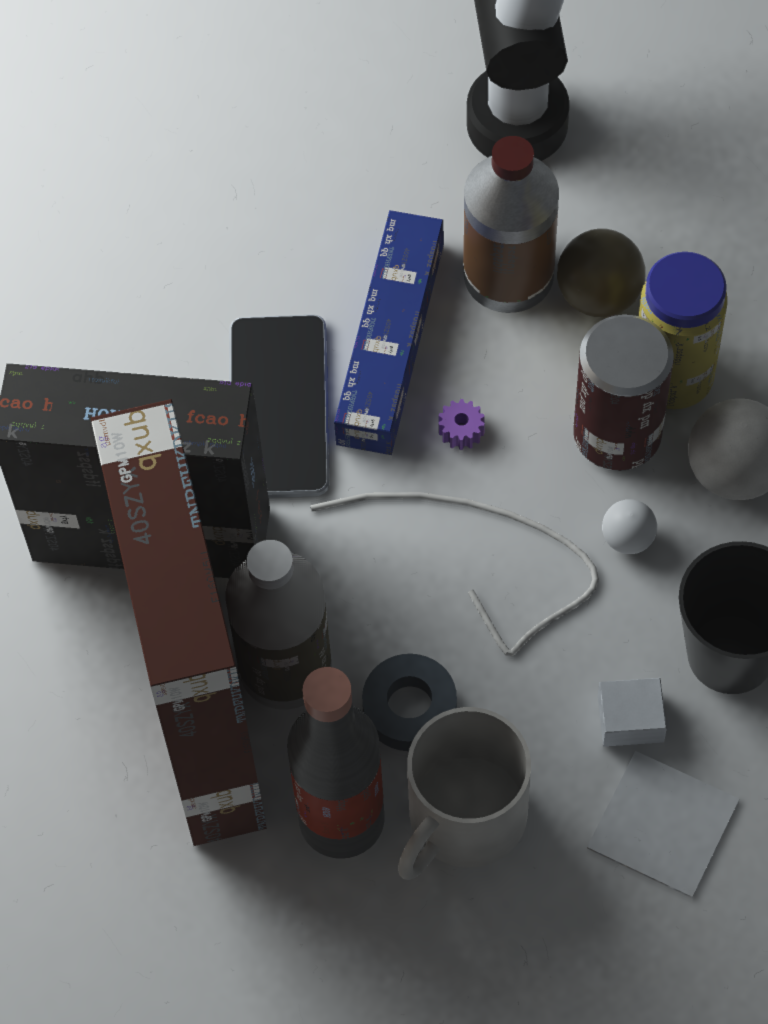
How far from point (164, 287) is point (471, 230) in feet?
0.831

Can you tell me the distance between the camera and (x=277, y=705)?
73.07 inches

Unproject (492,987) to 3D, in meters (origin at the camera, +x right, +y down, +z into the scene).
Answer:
(0.073, 0.321, 1.768)

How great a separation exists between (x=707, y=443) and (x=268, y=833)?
1.372 ft

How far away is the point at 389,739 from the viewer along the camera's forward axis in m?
1.834

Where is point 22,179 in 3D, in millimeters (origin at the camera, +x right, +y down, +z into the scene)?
(-285, -262, 2069)

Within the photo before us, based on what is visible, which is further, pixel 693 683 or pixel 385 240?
pixel 385 240

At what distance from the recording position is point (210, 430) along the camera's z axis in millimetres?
1748

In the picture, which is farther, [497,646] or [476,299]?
[476,299]

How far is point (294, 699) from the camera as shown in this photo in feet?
6.061

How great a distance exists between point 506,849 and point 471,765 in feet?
0.226

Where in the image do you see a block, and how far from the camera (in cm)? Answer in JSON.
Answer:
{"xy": [631, 712], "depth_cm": 182.5}

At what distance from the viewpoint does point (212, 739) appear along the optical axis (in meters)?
1.656

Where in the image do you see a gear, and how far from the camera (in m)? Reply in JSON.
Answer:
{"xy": [463, 417], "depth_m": 1.953}

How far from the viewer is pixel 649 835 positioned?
181.0cm

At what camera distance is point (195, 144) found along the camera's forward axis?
2.080 metres

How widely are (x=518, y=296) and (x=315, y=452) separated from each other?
0.197 metres

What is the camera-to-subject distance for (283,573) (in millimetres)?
1714

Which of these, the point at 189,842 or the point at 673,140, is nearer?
the point at 189,842
